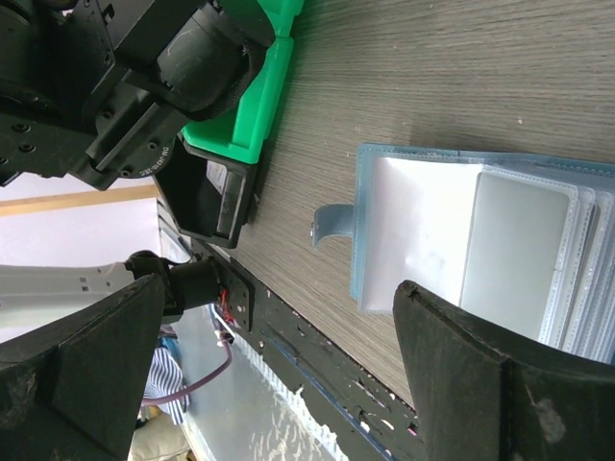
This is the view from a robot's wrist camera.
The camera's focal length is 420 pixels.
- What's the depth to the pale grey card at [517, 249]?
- approx. 19.5 cm
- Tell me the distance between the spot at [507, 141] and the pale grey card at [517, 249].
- approx. 6.2 cm
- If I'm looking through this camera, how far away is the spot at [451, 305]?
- approx. 11.4 cm
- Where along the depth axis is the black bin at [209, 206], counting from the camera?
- approx. 50.7 cm
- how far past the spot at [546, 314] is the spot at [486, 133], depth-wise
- approx. 4.7 cm
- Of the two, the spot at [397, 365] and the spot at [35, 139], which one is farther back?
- the spot at [397, 365]
